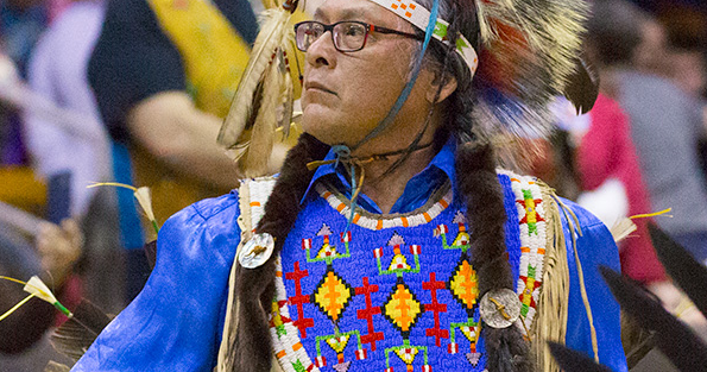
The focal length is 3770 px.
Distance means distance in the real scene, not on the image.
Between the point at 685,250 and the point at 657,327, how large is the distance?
0.41ft

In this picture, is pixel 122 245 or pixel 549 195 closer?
pixel 549 195

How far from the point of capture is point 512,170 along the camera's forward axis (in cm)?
550

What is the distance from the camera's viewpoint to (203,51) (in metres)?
8.63

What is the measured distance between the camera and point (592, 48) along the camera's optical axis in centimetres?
1255

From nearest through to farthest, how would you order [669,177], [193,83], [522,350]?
[522,350], [193,83], [669,177]

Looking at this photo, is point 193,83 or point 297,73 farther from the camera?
point 193,83

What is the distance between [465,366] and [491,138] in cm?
42

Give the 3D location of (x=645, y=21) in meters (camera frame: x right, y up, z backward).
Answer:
(1.15, 0.64, -14.82)

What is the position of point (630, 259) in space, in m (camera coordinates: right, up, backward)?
(0.80, -0.21, -10.99)

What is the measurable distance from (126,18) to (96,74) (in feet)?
0.58

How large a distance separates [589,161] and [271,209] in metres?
6.33

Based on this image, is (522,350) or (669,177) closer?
(522,350)

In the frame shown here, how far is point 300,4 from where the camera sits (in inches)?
216

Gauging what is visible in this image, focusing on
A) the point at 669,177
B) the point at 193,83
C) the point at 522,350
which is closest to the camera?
the point at 522,350

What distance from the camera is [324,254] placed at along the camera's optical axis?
5044 millimetres

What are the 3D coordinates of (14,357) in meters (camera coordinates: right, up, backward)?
(-0.90, -0.46, -10.02)

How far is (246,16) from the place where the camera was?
881 cm

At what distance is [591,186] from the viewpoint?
37.1 ft

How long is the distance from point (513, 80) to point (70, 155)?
880cm

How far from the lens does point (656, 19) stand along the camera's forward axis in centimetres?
1688

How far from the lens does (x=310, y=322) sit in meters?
4.98

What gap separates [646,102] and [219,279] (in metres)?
7.68
